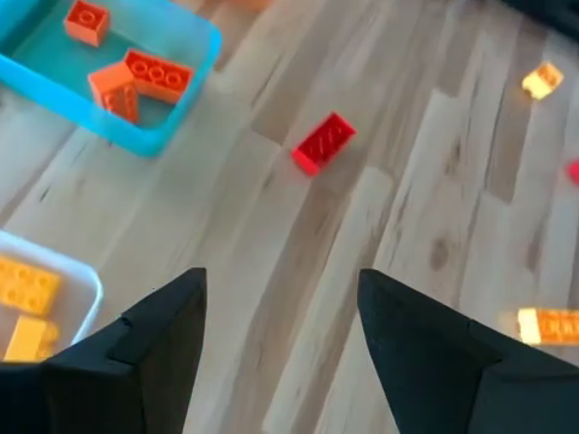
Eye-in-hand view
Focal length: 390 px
**Hey, quick question: would the red block at x=314, y=154 be too wide for the gripper if the fingers open to 0.6 inches?
[a] No
[b] Yes**
[b]

**Judging by the photo, is the red block at x=314, y=154 more to the left or more to the right than the orange brick at x=163, y=77?
[a] left
[b] right**
[b]

